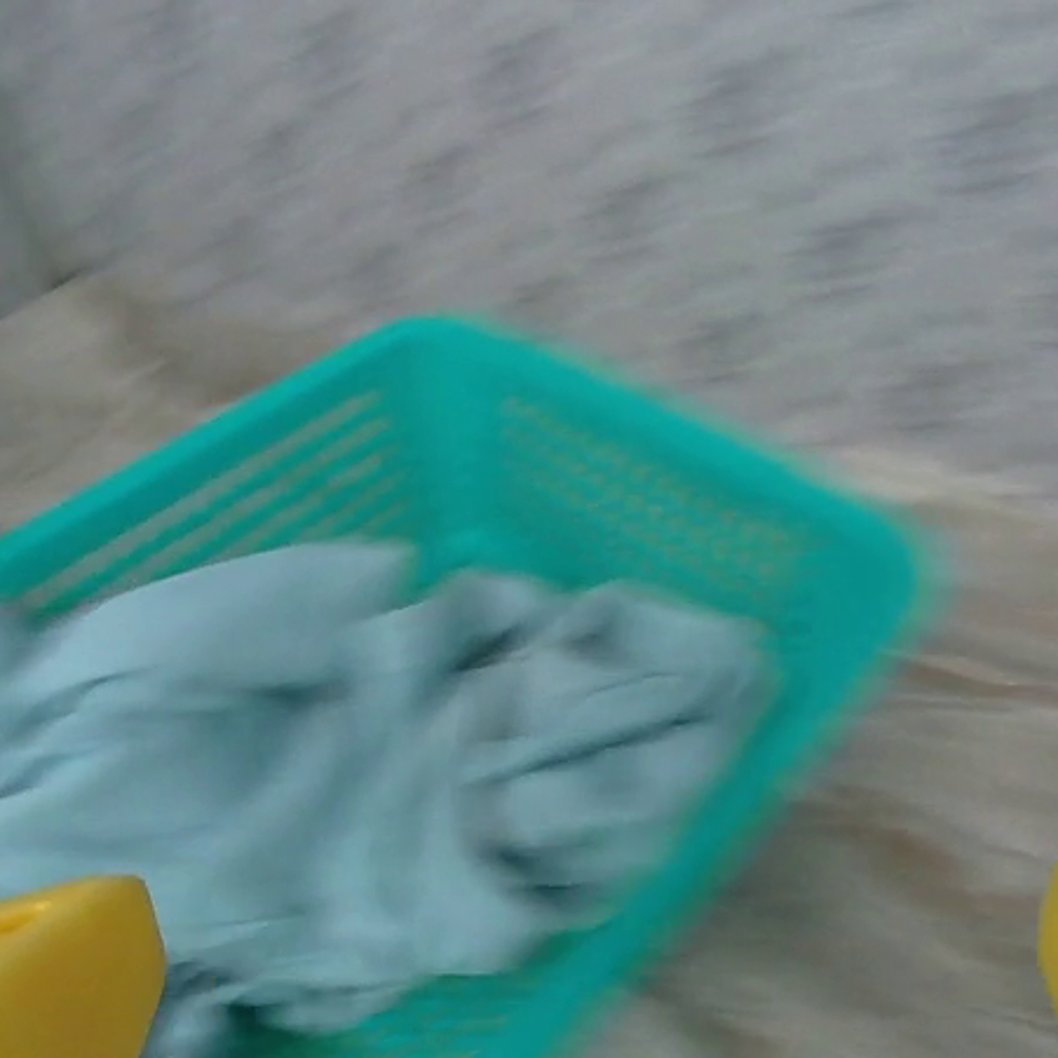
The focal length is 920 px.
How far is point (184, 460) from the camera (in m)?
0.349
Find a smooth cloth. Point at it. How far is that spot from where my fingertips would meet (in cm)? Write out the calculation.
Where the fingertips would meet: at (600, 911), depth ≈ 9.3 cm
Smooth cloth: at (364, 791), depth ≈ 32.0 cm
Ahead = object depth - fingertip depth = 32.0 - 9.3 = 22.7 cm
Right of the fingertips ≈ -8.0 cm
Down from the fingertips ≈ 4.4 cm
Total distance = √(ahead² + right² + down²) = √(22.7² + (-8.0)² + 4.4²) = 24.5 cm
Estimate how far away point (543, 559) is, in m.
0.444
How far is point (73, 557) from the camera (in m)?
0.330
